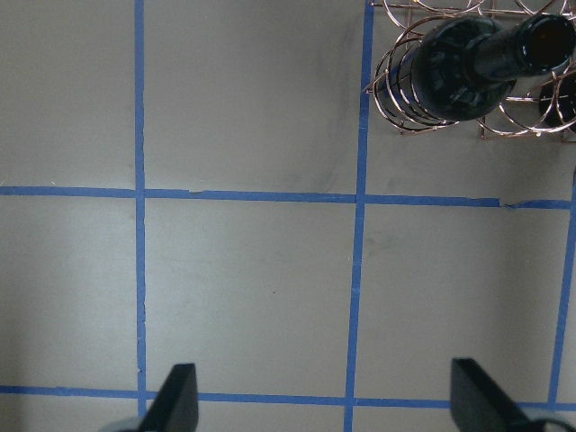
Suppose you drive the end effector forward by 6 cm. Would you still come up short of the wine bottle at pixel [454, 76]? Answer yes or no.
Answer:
Yes.
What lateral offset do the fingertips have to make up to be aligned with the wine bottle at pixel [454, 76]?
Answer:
9.6 cm to the right.
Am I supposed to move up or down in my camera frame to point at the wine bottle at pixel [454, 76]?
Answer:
Up.
